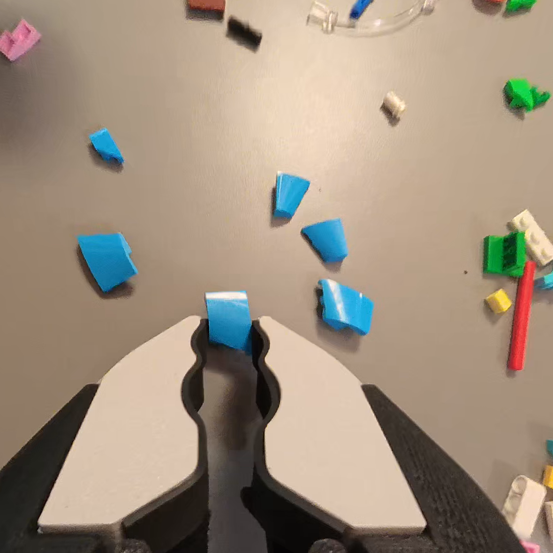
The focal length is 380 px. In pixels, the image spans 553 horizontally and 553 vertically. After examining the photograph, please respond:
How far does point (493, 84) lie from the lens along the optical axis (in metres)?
0.208

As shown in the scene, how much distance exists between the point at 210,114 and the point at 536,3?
170 mm

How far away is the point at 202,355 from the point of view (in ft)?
0.375

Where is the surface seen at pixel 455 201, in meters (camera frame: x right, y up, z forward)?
(0.078, 0.031, 0.188)

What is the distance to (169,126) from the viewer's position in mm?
171

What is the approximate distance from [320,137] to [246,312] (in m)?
0.089

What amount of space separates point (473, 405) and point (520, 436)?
2.4 centimetres

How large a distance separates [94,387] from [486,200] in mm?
182

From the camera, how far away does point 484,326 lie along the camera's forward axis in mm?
173

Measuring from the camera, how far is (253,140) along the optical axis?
17.7 cm

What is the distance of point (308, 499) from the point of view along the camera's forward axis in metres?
0.063

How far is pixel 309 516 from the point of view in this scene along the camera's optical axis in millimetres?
61

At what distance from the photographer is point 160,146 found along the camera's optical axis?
0.168 m

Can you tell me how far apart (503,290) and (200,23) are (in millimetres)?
178

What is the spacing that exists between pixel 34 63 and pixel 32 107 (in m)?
0.020

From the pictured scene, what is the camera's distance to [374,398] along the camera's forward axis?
0.091m

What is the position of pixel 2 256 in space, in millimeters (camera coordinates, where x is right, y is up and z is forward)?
(-109, 8, 142)

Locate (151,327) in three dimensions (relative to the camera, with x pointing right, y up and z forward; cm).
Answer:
(-5.1, -2.1, 14.5)
